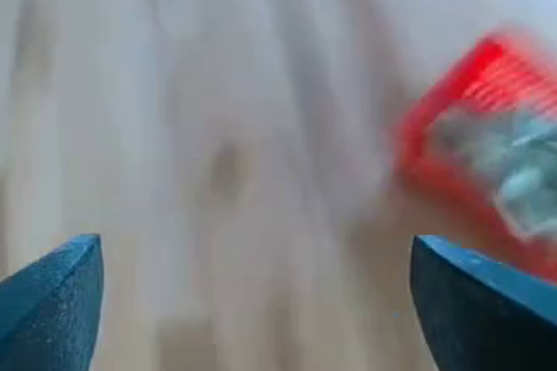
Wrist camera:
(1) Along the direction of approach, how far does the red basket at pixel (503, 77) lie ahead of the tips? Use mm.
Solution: 256 mm from the fingertips.
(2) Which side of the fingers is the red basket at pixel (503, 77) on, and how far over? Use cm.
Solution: Around 17.8 cm to the right.
